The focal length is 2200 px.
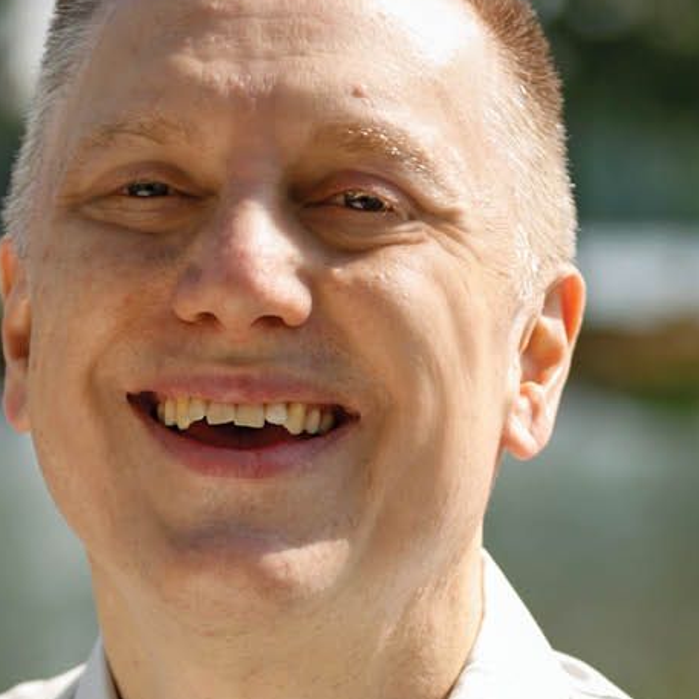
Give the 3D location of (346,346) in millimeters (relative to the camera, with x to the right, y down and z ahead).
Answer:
(-2, -2, 1260)

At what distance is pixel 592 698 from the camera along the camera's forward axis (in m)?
1.41

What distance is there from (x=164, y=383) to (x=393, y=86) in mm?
222

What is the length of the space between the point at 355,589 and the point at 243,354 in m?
0.15

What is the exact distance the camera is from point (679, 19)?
1517cm

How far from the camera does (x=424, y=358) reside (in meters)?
1.27

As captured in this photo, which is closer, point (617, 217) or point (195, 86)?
point (195, 86)

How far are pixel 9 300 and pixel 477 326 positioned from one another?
0.34 meters

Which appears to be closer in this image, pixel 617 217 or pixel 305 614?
pixel 305 614

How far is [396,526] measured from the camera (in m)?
1.27

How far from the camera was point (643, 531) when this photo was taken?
514 inches

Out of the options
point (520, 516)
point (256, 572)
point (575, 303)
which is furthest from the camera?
point (520, 516)

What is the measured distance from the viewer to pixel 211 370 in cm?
124

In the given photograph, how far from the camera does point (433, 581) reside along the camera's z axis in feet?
4.33

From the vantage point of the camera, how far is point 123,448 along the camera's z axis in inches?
50.1

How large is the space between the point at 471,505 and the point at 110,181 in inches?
11.3

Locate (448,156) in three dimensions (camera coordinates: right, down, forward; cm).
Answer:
(6, -11, 133)

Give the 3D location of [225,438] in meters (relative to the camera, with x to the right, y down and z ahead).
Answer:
(-0.07, 0.05, 1.27)

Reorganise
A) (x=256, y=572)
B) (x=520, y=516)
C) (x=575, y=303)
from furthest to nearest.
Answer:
(x=520, y=516) → (x=575, y=303) → (x=256, y=572)

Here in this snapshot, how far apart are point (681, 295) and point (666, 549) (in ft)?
11.9

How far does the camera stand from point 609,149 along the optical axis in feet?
50.1

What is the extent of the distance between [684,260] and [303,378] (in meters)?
15.0
